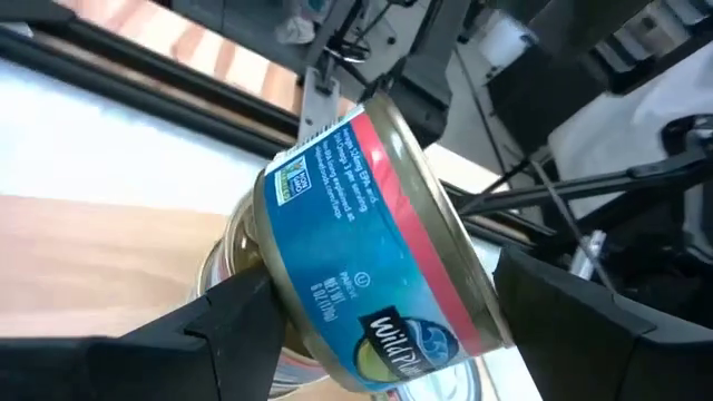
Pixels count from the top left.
<question>What is the true length of the gripped tuna can at (387,293), not its size in pixels in cm? Leave out the unit.</question>
<answer>7.2</answer>
